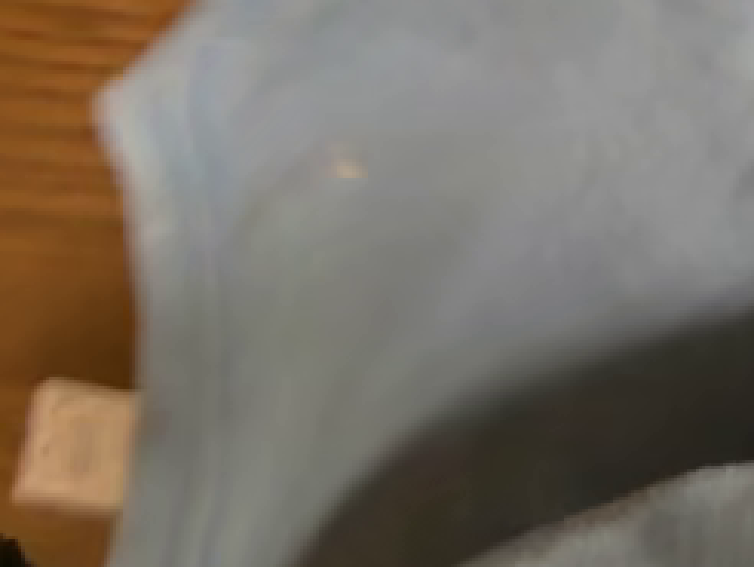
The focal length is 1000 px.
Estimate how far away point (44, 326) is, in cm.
22.7
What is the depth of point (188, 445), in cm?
22.8
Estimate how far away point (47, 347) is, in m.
0.23
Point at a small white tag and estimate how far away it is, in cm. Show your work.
Position in the image: (75, 458)
Endpoints: (66, 505), (87, 384)
Size in pixels = √((87 - 66)² + (505 - 384)²) = 123 px
Real size ≈ 2.8 cm
Depth = focal length × real size / size in pixels = 1000 × 2.8 / 123 = 22.8 cm
